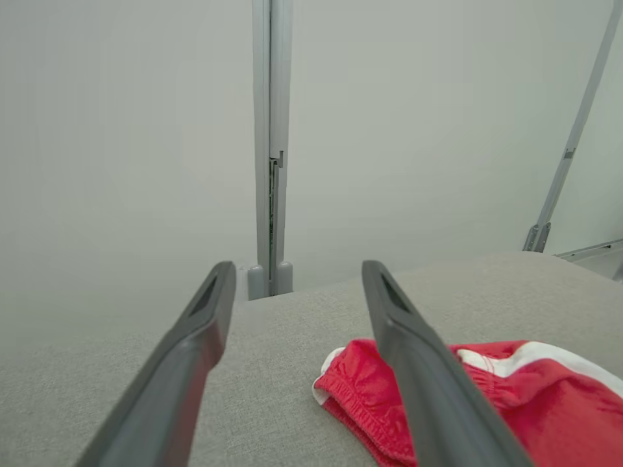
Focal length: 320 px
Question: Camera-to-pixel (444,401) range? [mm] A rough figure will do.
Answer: About 59 mm from the camera.

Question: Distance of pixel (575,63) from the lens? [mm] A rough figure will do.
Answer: It's 900 mm away.

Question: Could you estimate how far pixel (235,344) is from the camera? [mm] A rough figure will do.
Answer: 333 mm.

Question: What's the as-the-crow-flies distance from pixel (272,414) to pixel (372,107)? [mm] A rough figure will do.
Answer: roughly 643 mm

